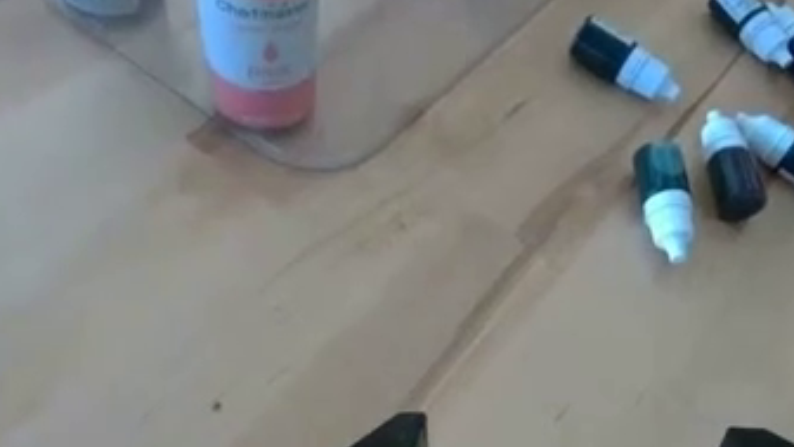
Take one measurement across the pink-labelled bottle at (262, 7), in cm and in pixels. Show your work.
True size ≈ 3.4 cm
Edge pixels: (199, 7), (315, 7)
Size in the image = 315 − 199 = 116 px
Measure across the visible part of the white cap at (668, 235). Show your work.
True size ≈ 2.6 cm
Edge pixels: (668, 190), (668, 261)
Size in the image = 261 − 190 = 71 px
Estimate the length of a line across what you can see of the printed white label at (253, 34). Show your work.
True size ≈ 3.4 cm
Edge pixels: (200, 33), (314, 36)
Size in the image = √((314 − 200)² + (36 − 33)²) = 114 px
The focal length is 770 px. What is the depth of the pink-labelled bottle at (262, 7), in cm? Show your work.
Depth = focal length × true size / size in the image = 770 × 3.4 / 116 = 22.6 cm
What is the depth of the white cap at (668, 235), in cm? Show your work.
Depth = focal length × true size / size in the image = 770 × 2.6 / 71 = 28.2 cm
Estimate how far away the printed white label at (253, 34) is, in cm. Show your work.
Depth = focal length × true size / size in the image = 770 × 3.4 / 114 = 23.0 cm
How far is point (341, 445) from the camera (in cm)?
22.3
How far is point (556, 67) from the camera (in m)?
0.320
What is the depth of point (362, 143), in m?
0.278
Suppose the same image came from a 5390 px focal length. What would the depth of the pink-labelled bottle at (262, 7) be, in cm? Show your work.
Depth = focal length × true size / size in the image = 5390 × 3.4 / 116 = 158.0 cm
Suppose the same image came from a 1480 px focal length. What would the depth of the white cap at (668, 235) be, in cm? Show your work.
Depth = focal length × true size / size in the image = 1480 × 2.6 / 71 = 54.2 cm
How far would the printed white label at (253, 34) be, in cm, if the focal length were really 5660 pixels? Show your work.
Depth = focal length × true size / size in the image = 5660 × 3.4 / 114 = 168.8 cm
